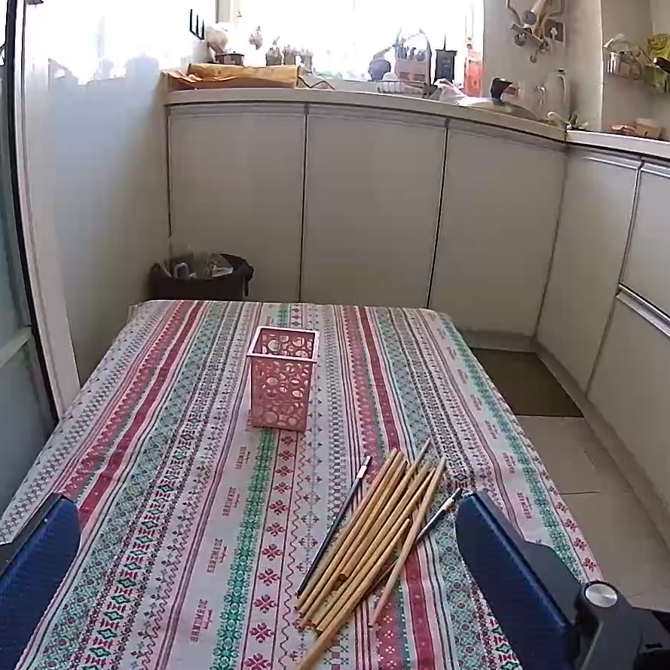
Can u tell how long the pink lattice holder is
Approximately 12.2 cm.
Is the breadth of the pink lattice holder smaller than 3 cm?
No.
Which is closer: the dark bin, the bamboo chopstick at (x=406, y=549)?
The bamboo chopstick.
Roughly how far is the bamboo chopstick at (x=406, y=549) from the pink lattice holder at (x=285, y=396) in the actual scene?
Approximately 22.5 cm.
